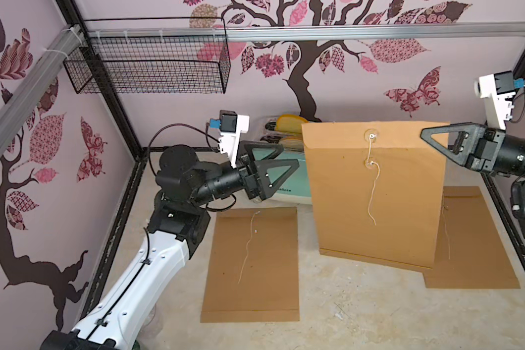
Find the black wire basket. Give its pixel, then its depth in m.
(191, 54), 0.951 m
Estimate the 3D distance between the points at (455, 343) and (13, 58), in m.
1.134
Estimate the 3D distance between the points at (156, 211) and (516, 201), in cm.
55.6
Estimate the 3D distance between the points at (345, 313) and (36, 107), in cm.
85.2
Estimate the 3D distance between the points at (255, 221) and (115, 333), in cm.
63.2
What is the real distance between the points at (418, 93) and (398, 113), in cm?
8.5
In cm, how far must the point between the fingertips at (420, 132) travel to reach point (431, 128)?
1.6
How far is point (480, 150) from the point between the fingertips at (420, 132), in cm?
9.2
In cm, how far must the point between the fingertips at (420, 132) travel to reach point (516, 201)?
16.9
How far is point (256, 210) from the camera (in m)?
1.059
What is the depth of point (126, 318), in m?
0.442
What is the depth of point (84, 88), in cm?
87.6
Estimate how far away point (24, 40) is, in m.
0.748
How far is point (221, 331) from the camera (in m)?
0.857
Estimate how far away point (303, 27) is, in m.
0.940
